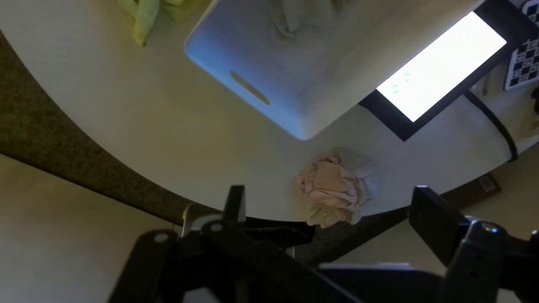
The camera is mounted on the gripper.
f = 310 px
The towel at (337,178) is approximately 21.4 centimeters in width.
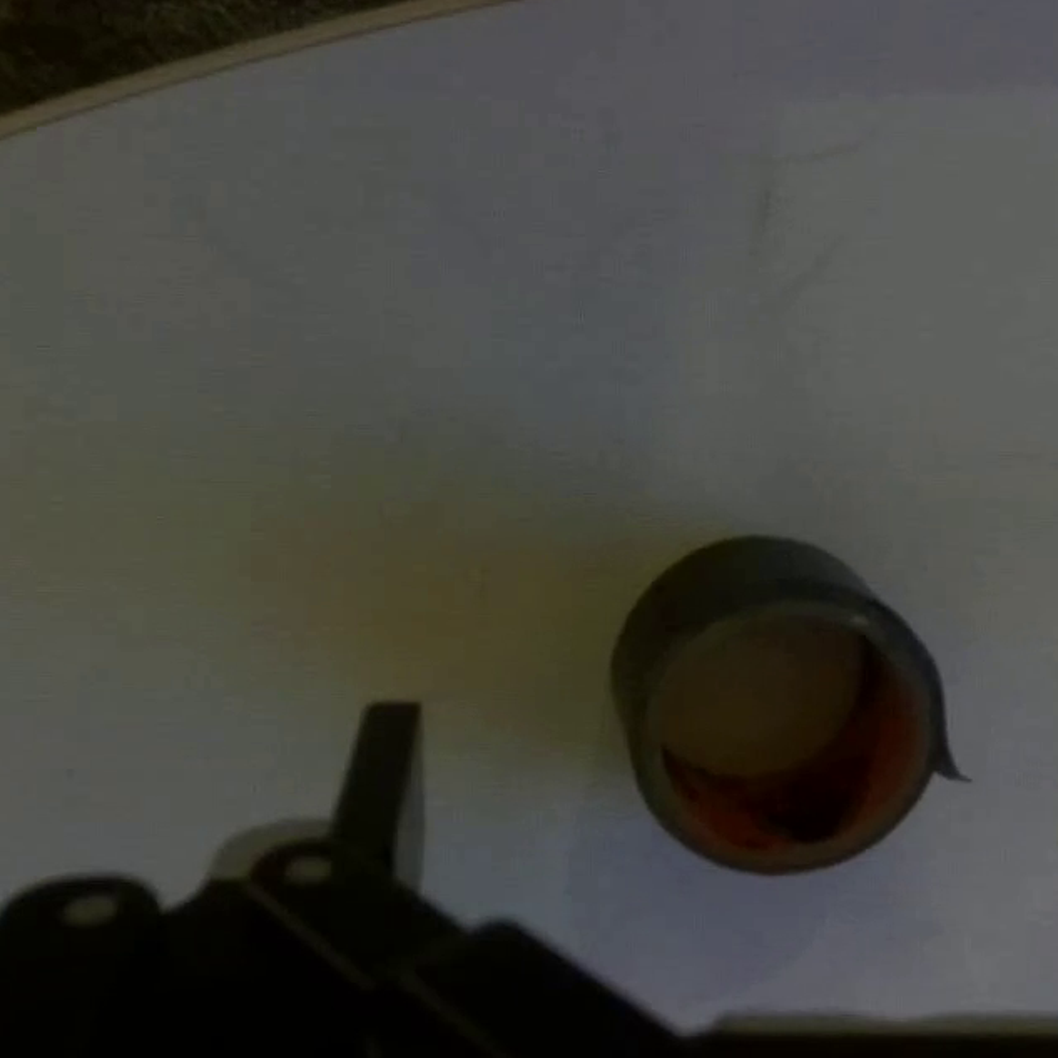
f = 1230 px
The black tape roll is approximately 4.8 centimeters in width.
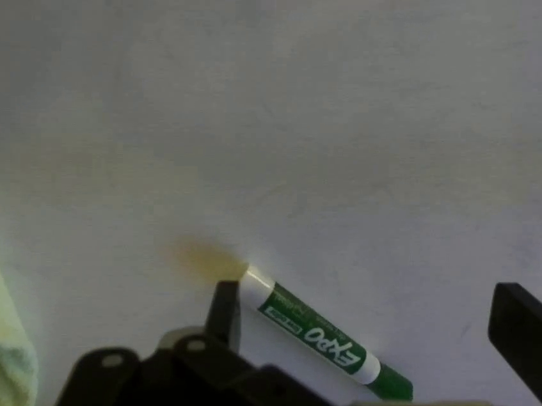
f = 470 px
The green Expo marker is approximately 1.6 centimeters in width.
